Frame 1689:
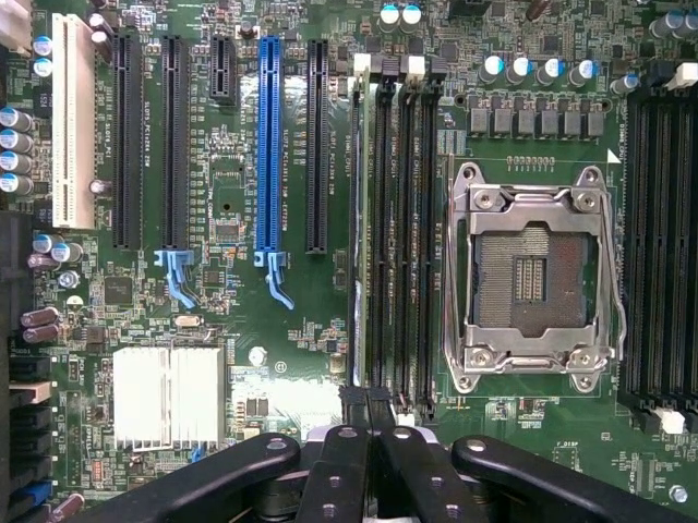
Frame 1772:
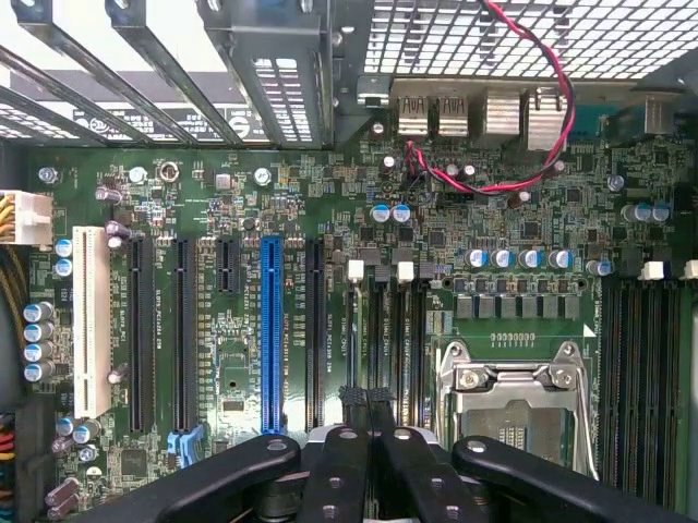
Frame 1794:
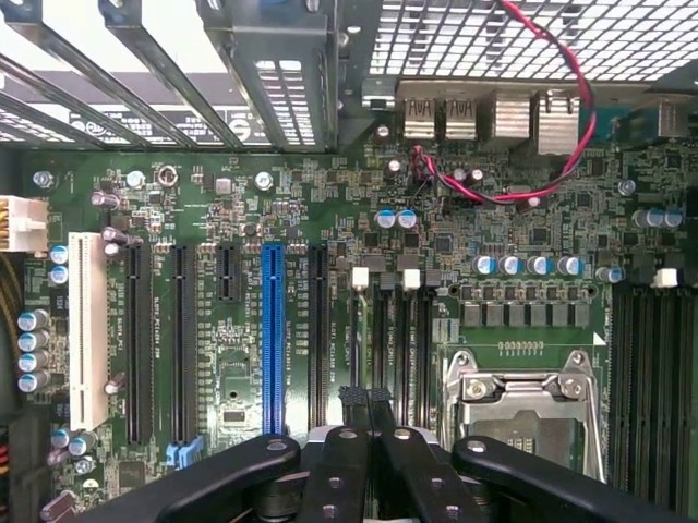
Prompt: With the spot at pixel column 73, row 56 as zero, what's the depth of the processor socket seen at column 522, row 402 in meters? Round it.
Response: 0.09 m

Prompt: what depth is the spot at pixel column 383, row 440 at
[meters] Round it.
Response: 0.11 m

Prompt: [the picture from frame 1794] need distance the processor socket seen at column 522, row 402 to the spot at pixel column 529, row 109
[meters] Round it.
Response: 0.13 m

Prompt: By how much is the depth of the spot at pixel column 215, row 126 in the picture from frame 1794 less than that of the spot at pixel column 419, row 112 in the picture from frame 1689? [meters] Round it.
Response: 0.03 m

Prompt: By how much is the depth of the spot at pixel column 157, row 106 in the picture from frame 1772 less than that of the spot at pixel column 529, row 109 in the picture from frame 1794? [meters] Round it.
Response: 0.03 m

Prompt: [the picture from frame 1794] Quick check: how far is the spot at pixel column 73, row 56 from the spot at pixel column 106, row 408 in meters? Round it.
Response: 0.15 m

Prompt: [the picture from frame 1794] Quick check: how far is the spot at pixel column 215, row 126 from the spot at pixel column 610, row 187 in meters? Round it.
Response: 0.18 m

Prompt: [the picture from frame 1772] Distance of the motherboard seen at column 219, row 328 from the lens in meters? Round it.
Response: 0.20 m

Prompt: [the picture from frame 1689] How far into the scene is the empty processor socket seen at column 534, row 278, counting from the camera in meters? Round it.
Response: 0.19 m

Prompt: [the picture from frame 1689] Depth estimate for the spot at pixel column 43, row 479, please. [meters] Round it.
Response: 0.19 m

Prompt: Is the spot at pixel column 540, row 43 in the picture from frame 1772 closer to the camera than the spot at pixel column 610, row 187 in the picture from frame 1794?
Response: yes

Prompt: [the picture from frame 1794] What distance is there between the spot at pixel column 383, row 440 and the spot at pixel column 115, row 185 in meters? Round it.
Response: 0.17 m

